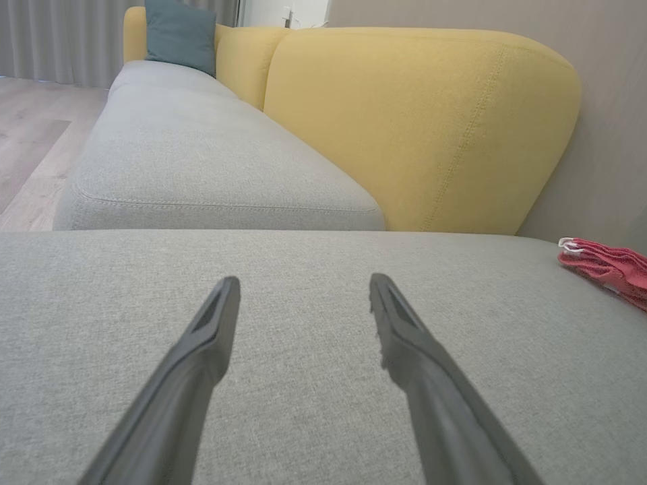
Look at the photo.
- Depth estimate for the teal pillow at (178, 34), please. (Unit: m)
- 2.196 m
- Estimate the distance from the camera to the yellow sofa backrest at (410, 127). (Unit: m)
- 0.681 m
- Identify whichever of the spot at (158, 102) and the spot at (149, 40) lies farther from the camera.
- The spot at (149, 40)
